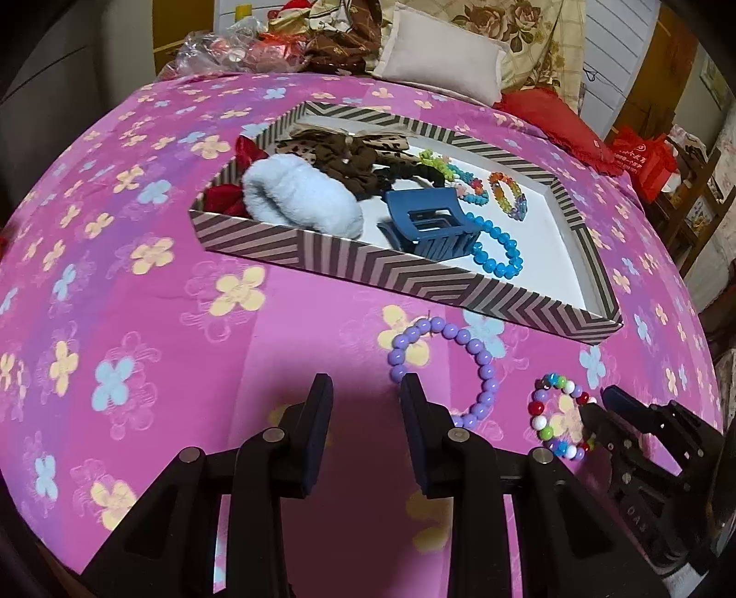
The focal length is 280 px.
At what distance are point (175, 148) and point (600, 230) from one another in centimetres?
59.9

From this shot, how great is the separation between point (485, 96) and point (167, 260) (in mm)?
915

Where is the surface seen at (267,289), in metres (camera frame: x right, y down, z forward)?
(-0.063, -0.012, 0.170)

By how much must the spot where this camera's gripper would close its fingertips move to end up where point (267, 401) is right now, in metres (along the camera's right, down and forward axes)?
(-0.052, 0.013, 0.004)

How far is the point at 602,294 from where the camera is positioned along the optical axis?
18.8 cm

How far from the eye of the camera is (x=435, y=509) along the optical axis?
11.6cm

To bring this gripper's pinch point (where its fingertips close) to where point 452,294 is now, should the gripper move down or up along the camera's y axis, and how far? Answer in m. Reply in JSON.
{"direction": "up", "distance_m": 0.044}

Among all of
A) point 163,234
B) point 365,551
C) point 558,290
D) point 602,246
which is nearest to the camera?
point 365,551

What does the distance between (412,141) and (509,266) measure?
0.641ft

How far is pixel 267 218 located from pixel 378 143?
0.488 ft

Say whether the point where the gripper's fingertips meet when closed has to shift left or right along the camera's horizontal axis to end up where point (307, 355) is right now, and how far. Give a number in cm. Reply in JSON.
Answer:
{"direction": "left", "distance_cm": 3.3}

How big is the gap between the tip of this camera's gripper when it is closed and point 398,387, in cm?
2.7

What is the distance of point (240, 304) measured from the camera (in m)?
0.161

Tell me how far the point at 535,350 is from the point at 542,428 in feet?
0.190

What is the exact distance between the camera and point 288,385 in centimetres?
14.1

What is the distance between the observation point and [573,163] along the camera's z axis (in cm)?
46.9

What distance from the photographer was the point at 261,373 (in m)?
0.142

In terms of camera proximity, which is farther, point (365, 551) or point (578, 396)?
point (578, 396)

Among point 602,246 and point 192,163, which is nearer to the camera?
point 192,163

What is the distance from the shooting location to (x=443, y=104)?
417 mm

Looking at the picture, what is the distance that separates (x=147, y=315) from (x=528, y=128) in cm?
72.0

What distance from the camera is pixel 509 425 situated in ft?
0.478

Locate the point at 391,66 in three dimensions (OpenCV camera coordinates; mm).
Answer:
(67, -715, 606)

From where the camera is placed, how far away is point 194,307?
15.4 centimetres

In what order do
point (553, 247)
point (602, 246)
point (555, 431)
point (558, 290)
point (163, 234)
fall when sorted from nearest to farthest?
point (555, 431), point (163, 234), point (558, 290), point (553, 247), point (602, 246)

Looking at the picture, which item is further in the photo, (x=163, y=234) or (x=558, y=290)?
(x=558, y=290)

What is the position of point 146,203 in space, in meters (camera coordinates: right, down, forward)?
(-0.214, -0.102, 0.196)
